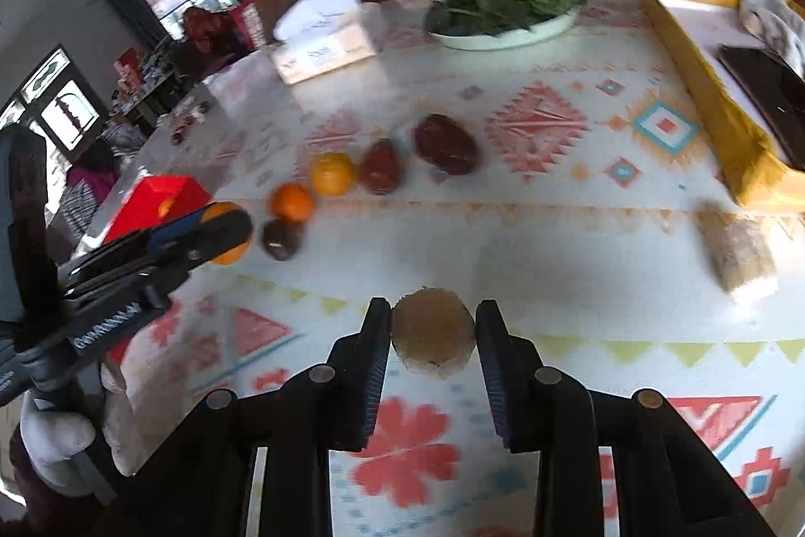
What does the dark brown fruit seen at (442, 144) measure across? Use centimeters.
about 2.8 cm
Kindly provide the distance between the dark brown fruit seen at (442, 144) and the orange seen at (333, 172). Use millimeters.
about 76 mm
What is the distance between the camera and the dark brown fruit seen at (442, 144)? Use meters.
about 0.198 m
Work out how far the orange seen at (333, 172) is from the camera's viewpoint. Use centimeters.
about 22.1 cm
